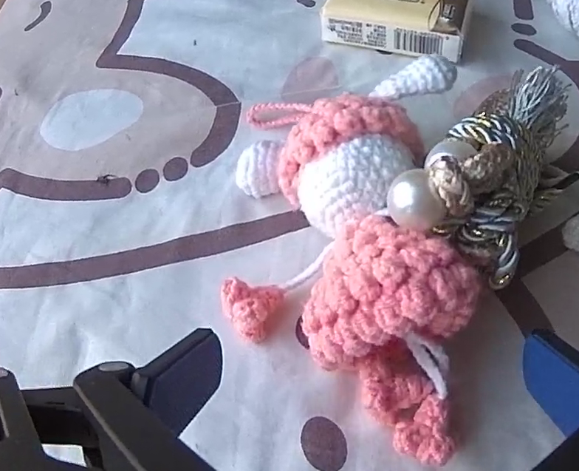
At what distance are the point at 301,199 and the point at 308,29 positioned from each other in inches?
5.39

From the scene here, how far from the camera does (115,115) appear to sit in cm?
27.7

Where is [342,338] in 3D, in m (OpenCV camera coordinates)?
(0.015, 0.031, 0.162)

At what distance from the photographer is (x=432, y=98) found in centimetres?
24.9

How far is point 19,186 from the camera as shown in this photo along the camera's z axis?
263 mm

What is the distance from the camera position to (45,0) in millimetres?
363

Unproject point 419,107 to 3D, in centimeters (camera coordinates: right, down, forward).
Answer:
(5.9, -5.9, 24.6)

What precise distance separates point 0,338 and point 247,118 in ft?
0.502

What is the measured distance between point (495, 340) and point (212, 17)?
0.243 metres

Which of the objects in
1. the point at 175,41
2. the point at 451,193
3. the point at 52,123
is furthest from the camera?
the point at 175,41

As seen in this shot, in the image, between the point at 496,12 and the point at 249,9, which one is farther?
the point at 249,9

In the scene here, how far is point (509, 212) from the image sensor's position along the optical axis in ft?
0.540

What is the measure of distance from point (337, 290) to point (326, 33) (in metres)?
0.169

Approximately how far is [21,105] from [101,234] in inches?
4.89

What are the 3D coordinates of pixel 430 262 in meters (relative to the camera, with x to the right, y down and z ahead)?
(0.040, 0.008, 0.153)

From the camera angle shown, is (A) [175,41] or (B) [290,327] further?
(A) [175,41]

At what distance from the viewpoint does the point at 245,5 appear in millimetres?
314

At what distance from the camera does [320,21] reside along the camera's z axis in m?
0.295

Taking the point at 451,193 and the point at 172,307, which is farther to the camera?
the point at 172,307

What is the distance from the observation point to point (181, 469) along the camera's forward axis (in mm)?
71

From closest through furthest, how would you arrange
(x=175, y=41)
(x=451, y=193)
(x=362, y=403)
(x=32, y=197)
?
(x=451, y=193) < (x=362, y=403) < (x=32, y=197) < (x=175, y=41)

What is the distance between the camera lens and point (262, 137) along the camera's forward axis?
0.821 ft

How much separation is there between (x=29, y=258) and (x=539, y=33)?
0.964 feet
